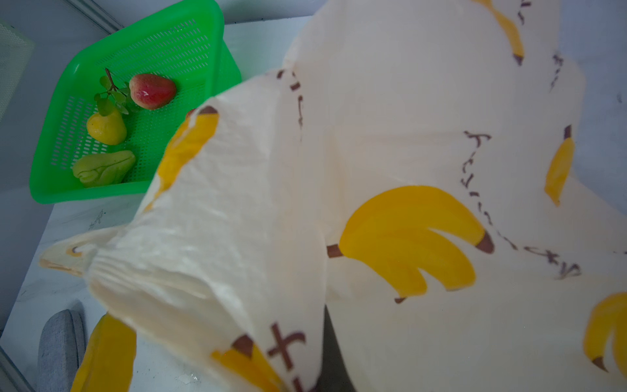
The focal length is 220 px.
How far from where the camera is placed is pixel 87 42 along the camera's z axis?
53.3 cm

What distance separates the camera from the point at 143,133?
0.435m

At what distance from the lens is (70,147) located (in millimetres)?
400

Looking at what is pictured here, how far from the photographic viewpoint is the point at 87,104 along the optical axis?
426 millimetres

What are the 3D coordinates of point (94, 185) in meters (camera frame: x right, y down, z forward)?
(-0.375, -0.007, 0.383)

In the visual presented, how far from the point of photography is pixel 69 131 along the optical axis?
1.315 feet

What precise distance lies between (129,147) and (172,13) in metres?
0.255

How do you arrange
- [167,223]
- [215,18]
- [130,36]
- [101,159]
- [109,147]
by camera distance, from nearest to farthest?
[167,223]
[215,18]
[130,36]
[101,159]
[109,147]

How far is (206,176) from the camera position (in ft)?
0.201

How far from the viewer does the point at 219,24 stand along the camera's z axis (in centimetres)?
28.6

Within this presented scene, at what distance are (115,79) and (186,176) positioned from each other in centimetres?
54.3

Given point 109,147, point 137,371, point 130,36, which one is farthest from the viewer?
point 109,147

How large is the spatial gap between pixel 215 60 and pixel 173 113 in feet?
0.679

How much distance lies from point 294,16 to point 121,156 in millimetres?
394

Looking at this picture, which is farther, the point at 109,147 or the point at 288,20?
the point at 109,147

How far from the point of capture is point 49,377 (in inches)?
13.40

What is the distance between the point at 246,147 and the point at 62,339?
538 mm

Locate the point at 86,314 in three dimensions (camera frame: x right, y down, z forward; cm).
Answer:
(-39.6, 20.7, 38.9)

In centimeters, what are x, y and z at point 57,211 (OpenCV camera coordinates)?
(-56.4, 4.6, 49.2)

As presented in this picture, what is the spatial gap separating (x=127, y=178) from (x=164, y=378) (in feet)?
1.078

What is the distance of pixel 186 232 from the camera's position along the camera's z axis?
0.057 meters

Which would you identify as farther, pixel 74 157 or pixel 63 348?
pixel 74 157

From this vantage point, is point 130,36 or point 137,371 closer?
point 137,371
